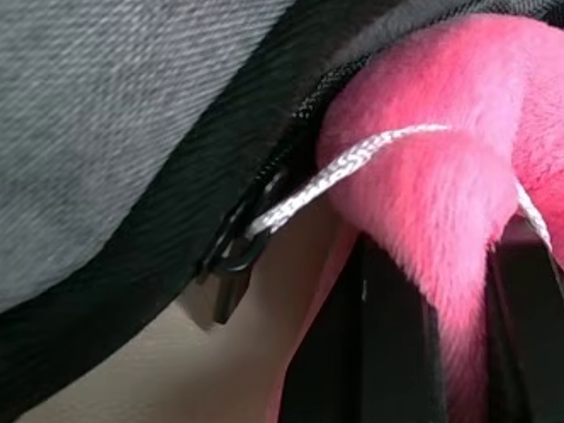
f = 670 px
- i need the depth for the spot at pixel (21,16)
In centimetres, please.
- 5.9 cm
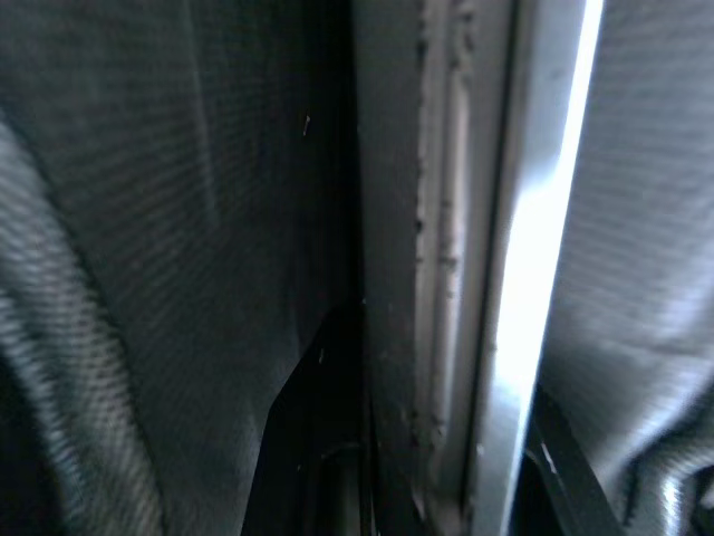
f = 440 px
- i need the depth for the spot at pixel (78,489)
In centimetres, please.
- 6.2 cm
